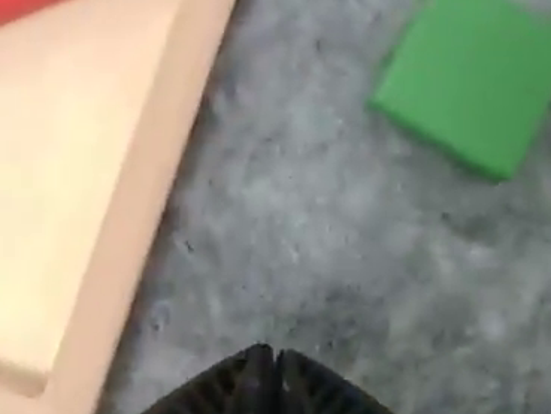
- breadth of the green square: 3.6 centimetres
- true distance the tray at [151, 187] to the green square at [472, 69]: 7.4 centimetres
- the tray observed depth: 13.7 centimetres
